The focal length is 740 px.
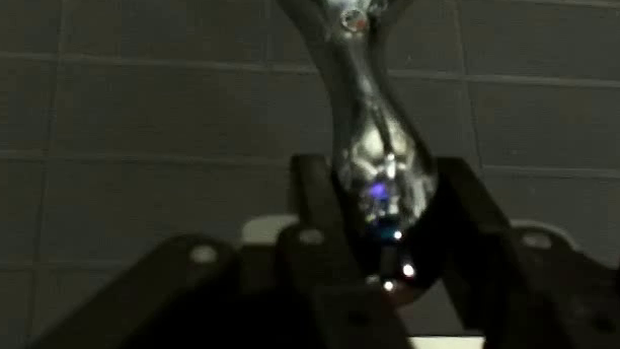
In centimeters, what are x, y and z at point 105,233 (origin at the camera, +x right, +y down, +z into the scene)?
(-9.0, 2.6, 32.2)

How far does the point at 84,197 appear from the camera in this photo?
0.325 metres

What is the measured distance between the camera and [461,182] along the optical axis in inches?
6.10

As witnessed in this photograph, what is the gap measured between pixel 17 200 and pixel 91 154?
0.038m

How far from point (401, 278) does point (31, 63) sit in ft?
0.837

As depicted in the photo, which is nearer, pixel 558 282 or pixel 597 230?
pixel 558 282

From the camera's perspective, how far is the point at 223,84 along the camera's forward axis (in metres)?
0.358

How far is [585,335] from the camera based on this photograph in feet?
0.325

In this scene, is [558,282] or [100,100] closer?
[558,282]

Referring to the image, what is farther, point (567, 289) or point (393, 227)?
point (393, 227)

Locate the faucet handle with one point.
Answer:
[355, 72]

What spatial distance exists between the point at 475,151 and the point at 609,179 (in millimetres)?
68

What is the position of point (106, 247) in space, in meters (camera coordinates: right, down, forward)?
(-0.089, 0.032, 0.320)

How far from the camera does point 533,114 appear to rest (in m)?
0.386

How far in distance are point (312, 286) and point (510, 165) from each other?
280 millimetres

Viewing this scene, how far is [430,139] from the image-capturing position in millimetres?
369

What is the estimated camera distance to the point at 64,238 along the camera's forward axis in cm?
31.7

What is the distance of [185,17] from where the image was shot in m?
0.367
